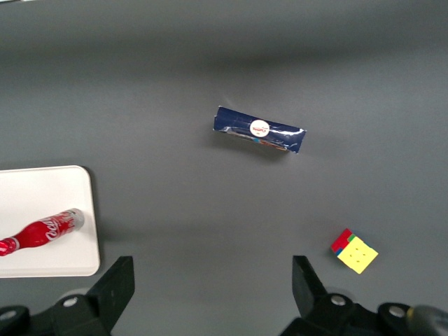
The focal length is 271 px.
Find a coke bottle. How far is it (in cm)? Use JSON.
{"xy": [39, 233], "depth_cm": 52.2}
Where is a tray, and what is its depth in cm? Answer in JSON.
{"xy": [42, 189], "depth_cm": 64.6}
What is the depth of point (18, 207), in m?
0.657
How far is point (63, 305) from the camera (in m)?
0.096
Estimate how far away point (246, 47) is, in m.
0.569
